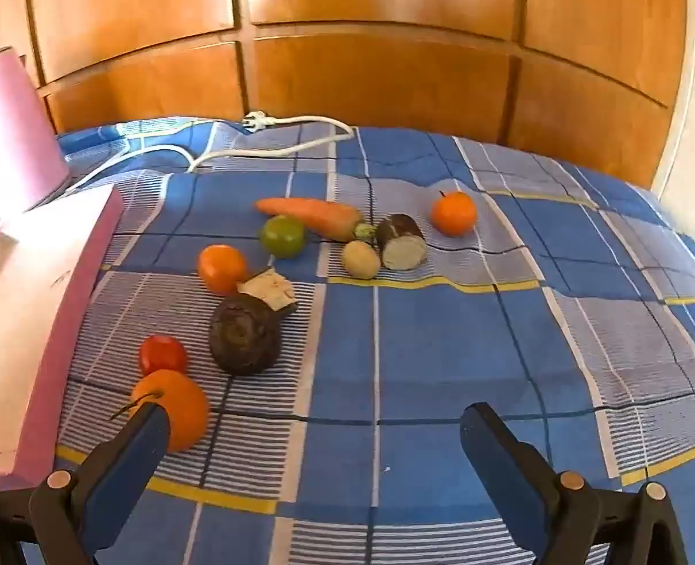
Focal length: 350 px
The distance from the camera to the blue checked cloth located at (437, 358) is 200 millimeters.
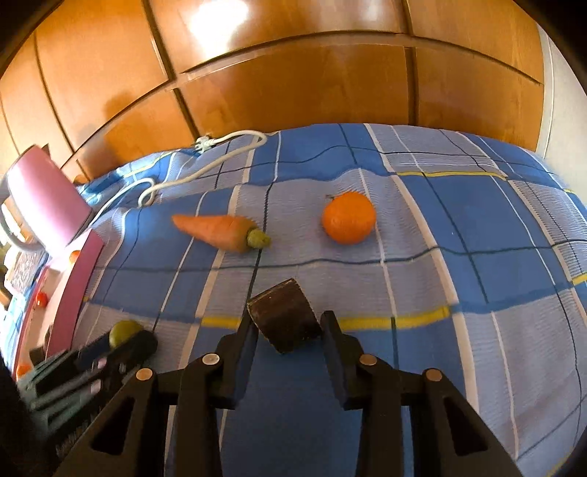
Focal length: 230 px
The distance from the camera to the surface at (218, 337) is 138 millimeters.
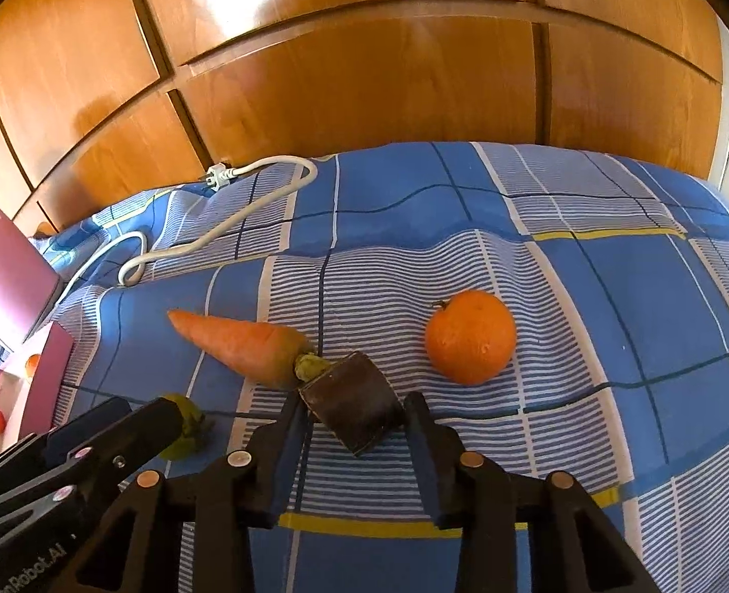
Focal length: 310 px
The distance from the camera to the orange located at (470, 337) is 112 millimeters.
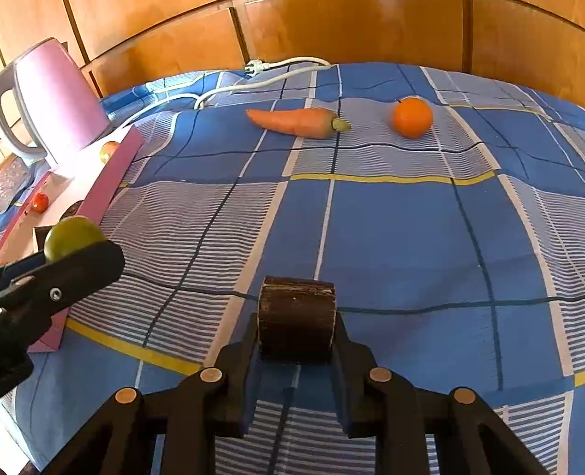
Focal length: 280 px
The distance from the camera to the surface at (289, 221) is 186 millimeters.
